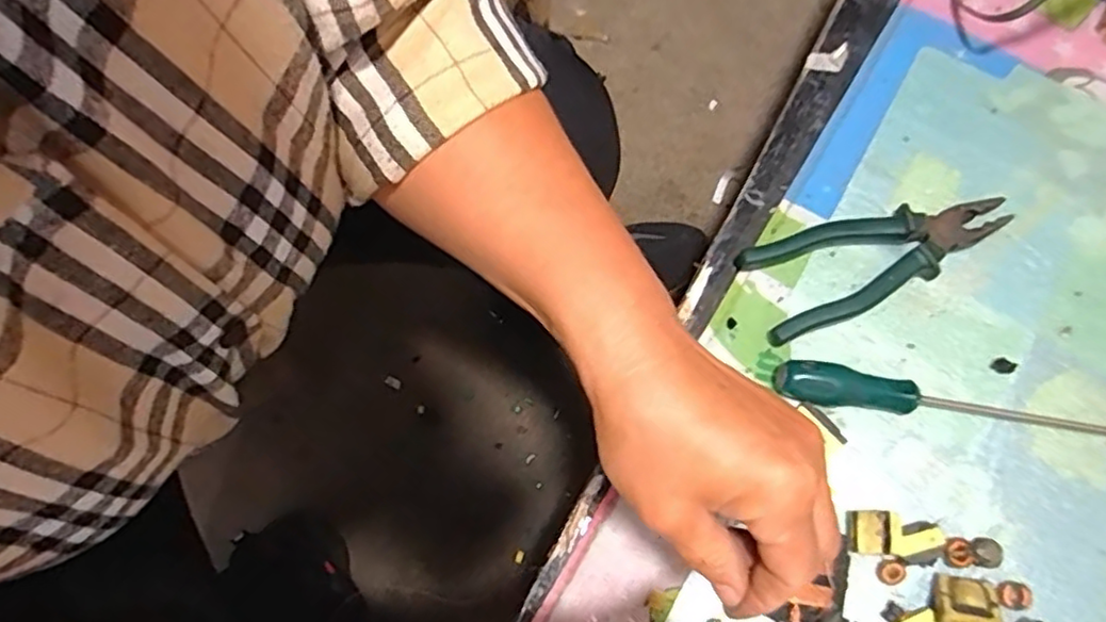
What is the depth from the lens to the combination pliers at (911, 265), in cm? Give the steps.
Opposite edges: (734, 265), (1012, 216)
True size parallel to the image plane ≈ 20.7 cm
Size in pixels = √((1012 − 734)² + (265 − 216)²) = 282 px
Focal length ≈ 700 px
Distance = focal length × true size / size in pixels = 700 × 20.7 / 282 = 51.4 cm
